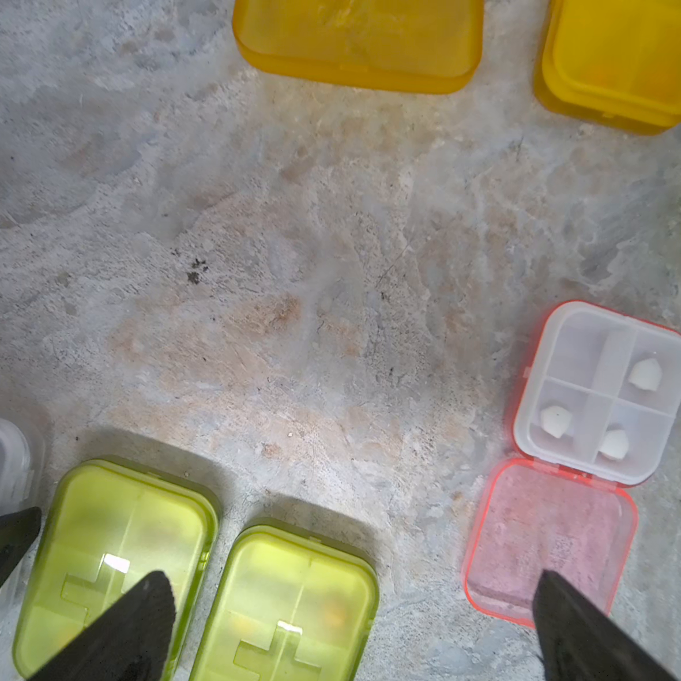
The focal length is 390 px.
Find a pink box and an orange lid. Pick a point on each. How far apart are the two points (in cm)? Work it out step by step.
Pink box: pixel (600, 388), depth: about 17.8 cm
Orange lid: pixel (358, 41), depth: about 16.1 cm
Gap across the image: about 17.6 cm
Depth gap = 17.8 - 16.1 = 1.7 cm
Total distance = sqrt(gap across the image^2 + depth gap^2) = sqrt(17.6^2 + 1.7^2) = 17.7 cm
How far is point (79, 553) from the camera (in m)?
0.167
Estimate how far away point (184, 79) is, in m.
0.181
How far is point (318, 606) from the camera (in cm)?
17.2
